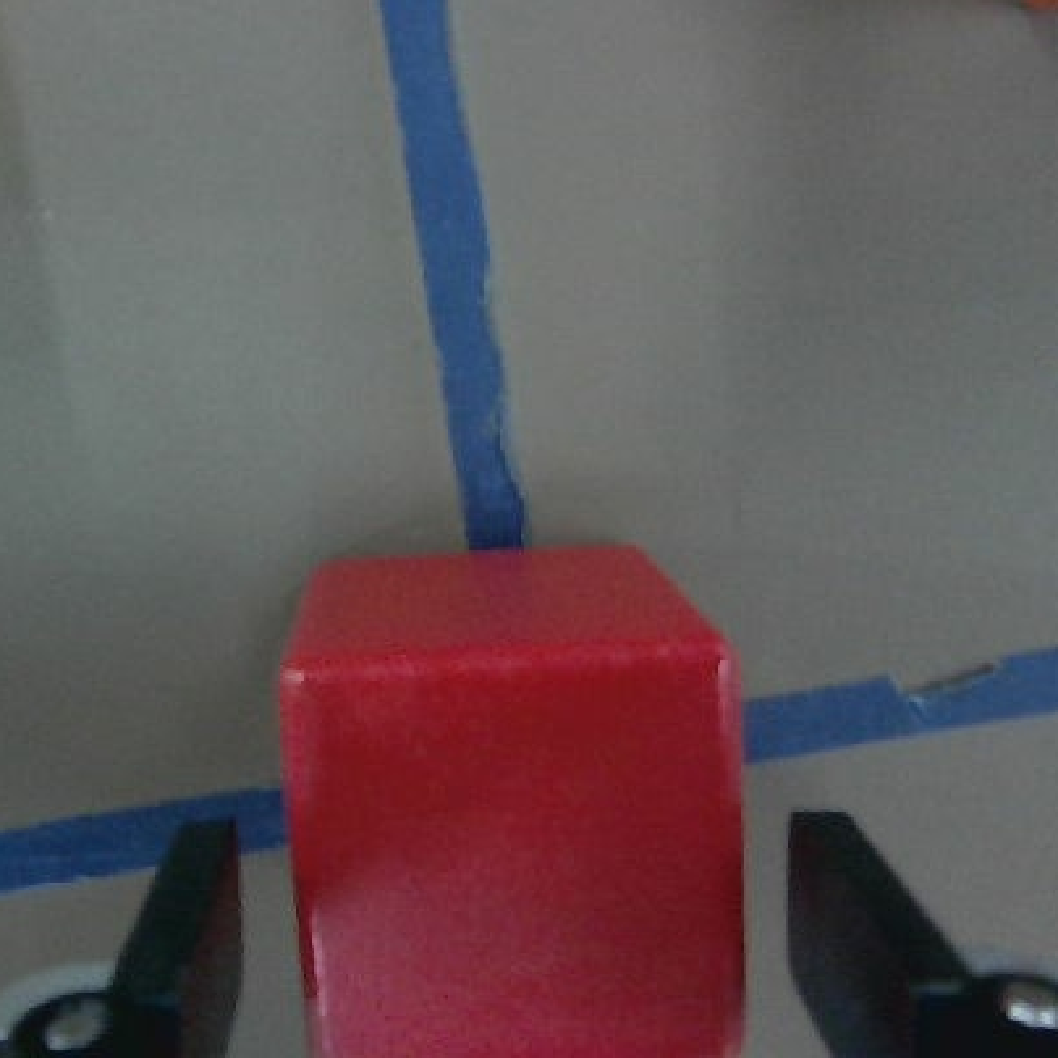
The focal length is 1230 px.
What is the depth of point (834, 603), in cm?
18.0
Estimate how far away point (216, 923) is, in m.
0.130
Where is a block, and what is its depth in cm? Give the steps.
Position in the image: (509, 773)
Opposite edges: (287, 806), (743, 800)
Apparent size = √((743 - 287)² + (806 - 800)²) = 456 px
True size ≈ 4.9 cm
Depth = focal length · true size / apparent size = 1230 · 4.9 / 456 = 13.2 cm
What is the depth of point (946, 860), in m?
0.188
